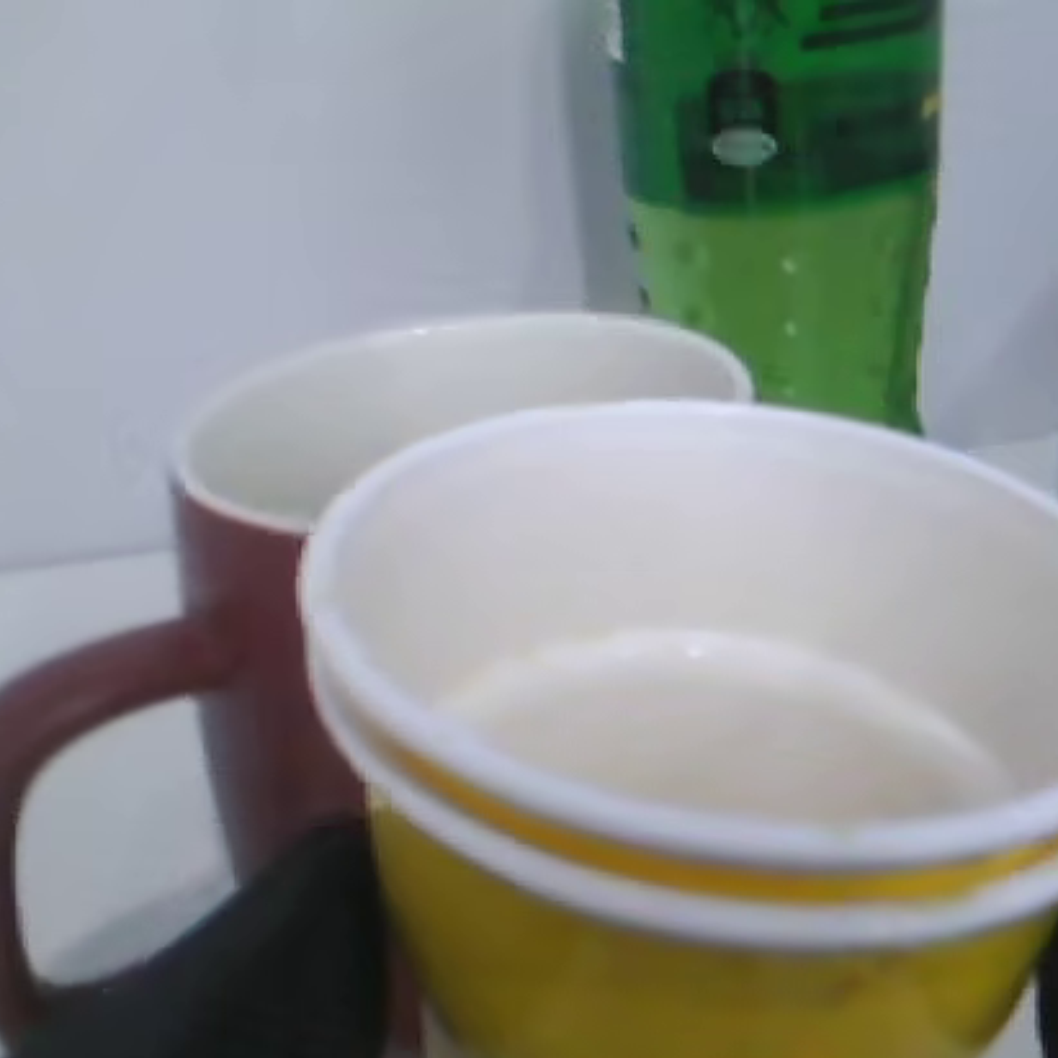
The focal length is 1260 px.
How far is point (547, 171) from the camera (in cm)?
30.6
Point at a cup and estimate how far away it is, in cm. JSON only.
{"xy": [294, 431], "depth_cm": 18.4}
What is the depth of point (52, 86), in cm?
28.0
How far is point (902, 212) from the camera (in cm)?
22.3
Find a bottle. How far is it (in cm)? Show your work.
Pixel: (778, 117)
Edges: (631, 216), (933, 216)
Apparent size = 933 - 631 = 302 px
True size ≈ 5.4 cm
Depth = focal length · true size / apparent size = 1260 · 5.4 / 302 = 22.5 cm
